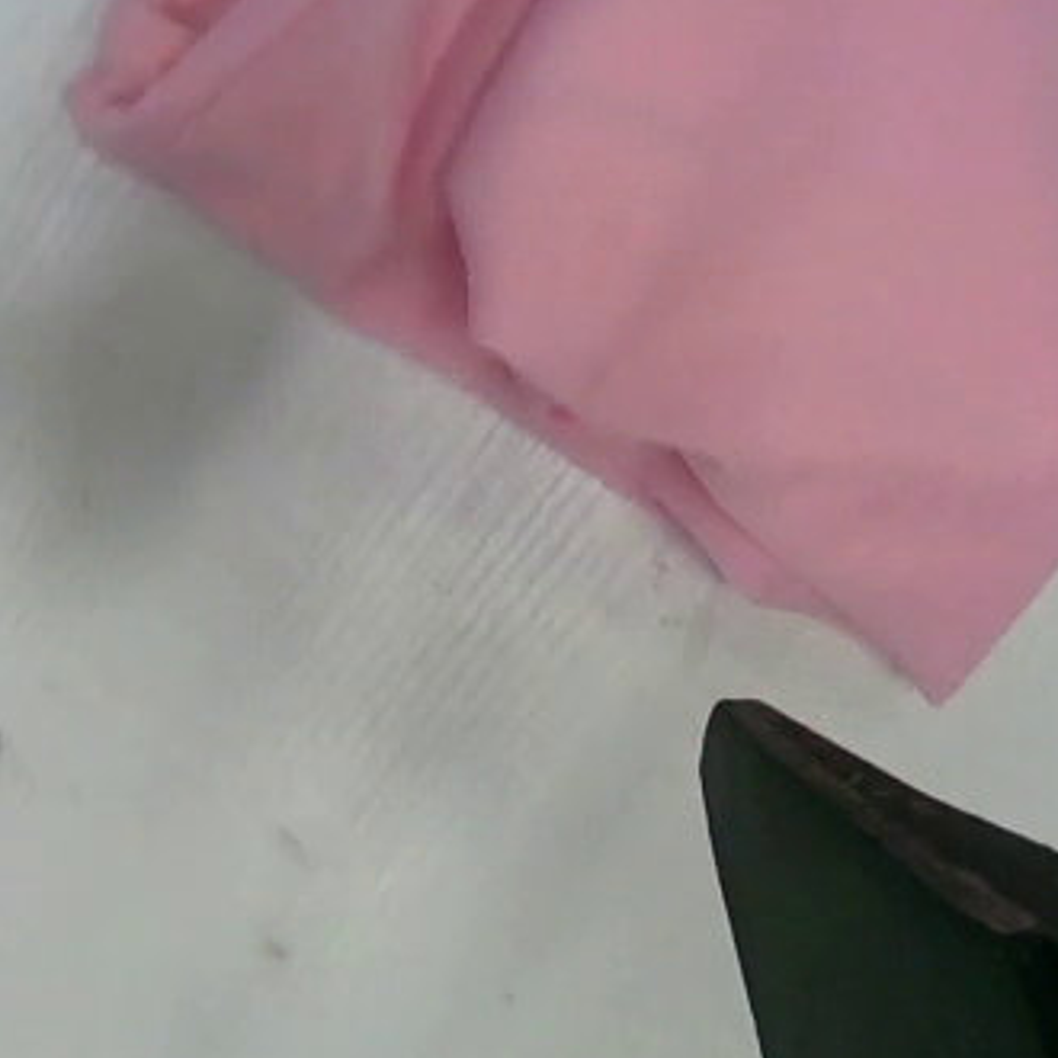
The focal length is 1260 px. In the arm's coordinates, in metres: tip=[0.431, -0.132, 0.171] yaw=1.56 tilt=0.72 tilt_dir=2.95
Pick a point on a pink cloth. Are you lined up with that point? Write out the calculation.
Pink cloth: pixel (838, 155)
Spot straight below the gripper: (270, 544)
Error right in the picture ~ 0.110 m
Error up in the picture ~ 0.082 m
Picture right, in the arm's axes = (cos(yaw), sin(yaw)) = (cos(1.56), sin(1.56)) = (0.011, 1.000)
Picture up, in the arm's axes = (-sin(yaw), cos(yaw)) = (-1.000, 0.011)
Move = error right * picture right + error up * picture up = 0.110 * (0.011, 1.000) + 0.082 * (-1.000, 0.011) = (-0.081, 0.111) m
Target = tip + move = (0.431, -0.132) + (-0.081, 0.111) = (0.350, -0.021) m
Length of the move = sqrt((-0.081)**2 + 0.111**2) = 0.137 m
Lined up (within 0.02 m)? 0.137 >= 0.02, so no
